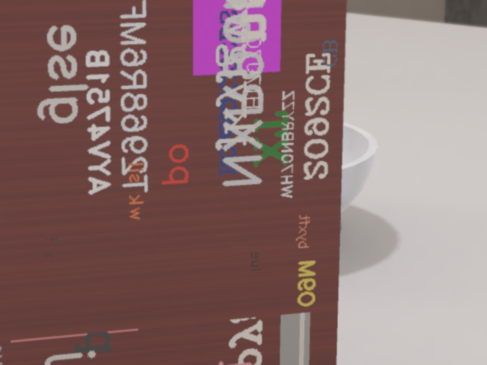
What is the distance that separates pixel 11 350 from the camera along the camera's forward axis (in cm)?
34.4

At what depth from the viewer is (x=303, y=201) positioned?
35.5cm

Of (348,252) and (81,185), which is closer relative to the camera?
(81,185)

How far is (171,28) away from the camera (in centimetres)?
33.4

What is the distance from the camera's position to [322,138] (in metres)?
0.352

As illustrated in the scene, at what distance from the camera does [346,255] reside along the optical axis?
0.528 metres

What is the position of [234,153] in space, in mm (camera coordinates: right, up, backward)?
(-2, 7, -347)

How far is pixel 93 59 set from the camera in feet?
1.086

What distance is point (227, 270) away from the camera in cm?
35.4

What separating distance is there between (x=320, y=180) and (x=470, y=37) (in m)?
0.660

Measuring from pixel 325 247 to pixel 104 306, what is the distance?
0.186 feet

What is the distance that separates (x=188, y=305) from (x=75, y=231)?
0.034m

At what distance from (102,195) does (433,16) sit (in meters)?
5.041

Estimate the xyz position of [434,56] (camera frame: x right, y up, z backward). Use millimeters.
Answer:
(121, 80, -921)

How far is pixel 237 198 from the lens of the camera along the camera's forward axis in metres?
0.350

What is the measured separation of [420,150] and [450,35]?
0.336 metres

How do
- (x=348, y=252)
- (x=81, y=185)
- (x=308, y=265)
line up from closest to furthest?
(x=81, y=185) < (x=308, y=265) < (x=348, y=252)

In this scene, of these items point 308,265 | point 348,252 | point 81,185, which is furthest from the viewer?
point 348,252

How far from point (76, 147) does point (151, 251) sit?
0.032 metres

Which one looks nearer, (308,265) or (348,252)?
(308,265)

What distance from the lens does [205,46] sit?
1.109 feet

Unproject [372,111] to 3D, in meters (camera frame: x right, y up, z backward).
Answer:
(0.068, 0.038, -0.763)
